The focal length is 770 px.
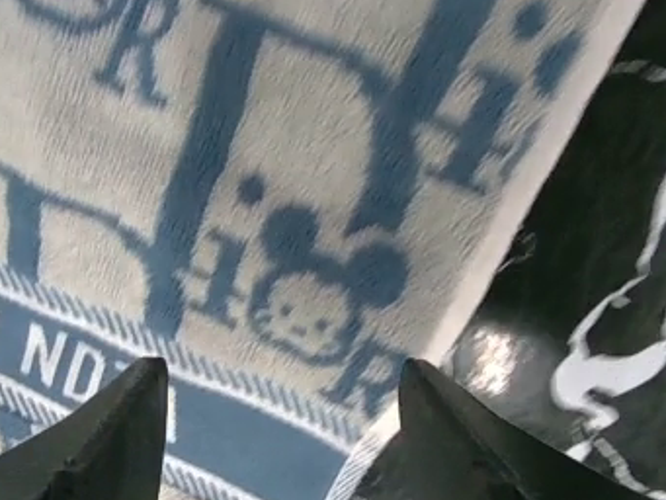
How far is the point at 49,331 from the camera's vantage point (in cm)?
19.8

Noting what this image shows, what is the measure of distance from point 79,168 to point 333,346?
0.240 feet

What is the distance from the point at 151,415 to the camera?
128 millimetres

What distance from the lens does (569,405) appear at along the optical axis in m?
0.173

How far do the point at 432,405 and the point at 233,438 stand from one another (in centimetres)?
9.0

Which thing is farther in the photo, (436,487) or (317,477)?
(317,477)

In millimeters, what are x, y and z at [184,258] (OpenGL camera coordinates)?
(-36, -2, -182)

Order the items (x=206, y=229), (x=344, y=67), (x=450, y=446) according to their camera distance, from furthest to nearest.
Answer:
1. (x=206, y=229)
2. (x=344, y=67)
3. (x=450, y=446)

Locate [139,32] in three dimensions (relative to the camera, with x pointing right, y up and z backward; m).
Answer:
(-0.042, 0.047, -0.165)

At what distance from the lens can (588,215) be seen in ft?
0.522

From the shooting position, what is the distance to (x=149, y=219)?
0.180 meters

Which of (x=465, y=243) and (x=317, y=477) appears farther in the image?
(x=317, y=477)

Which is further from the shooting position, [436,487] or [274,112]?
[274,112]

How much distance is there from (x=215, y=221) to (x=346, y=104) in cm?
4.1

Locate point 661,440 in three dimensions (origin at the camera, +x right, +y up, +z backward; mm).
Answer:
(72, -42, -171)

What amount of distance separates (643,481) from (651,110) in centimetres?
8.4

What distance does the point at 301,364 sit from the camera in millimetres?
184

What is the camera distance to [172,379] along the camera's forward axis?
0.195 m

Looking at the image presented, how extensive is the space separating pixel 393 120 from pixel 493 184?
0.080 feet

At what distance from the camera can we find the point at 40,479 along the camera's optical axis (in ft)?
0.280

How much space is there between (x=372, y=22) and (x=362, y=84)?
0.012 metres

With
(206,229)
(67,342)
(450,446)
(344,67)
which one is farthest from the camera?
(67,342)

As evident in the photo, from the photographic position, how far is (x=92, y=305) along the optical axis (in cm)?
19.3
